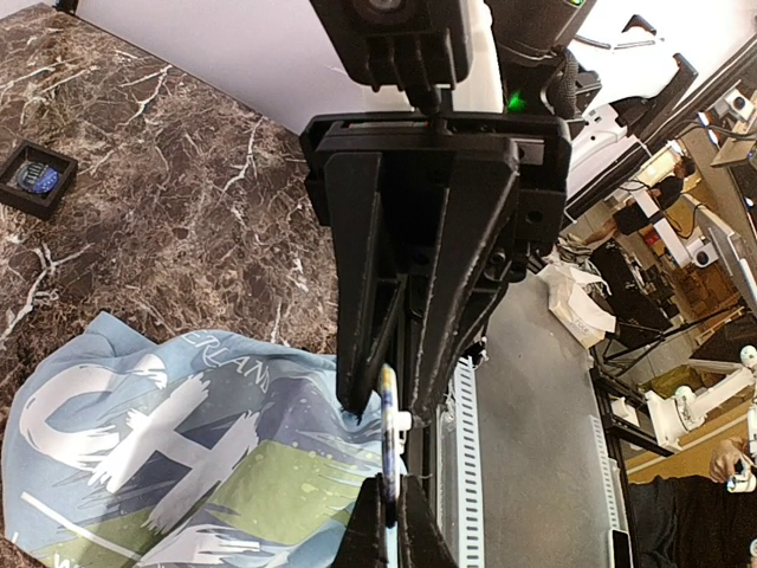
Query: Which ways, and how much each, should the gripper shift so its fingertips land on the small square black tray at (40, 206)?
a. 29.3 cm to the left, then 3.8 cm up, then 20.8 cm forward b. 29.3 cm to the left, then 3.8 cm down, then 20.8 cm forward c. 29.3 cm to the right, then 3.8 cm down, then 20.8 cm forward d. 29.3 cm to the right, then 3.8 cm up, then 20.8 cm forward
Result: a
